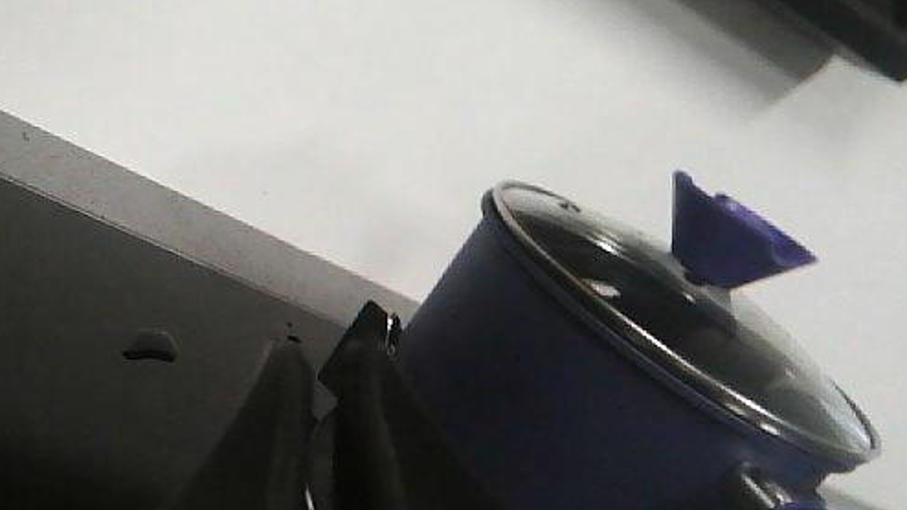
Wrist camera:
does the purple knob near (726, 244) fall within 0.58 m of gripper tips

Yes.

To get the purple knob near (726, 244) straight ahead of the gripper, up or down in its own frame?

Down.

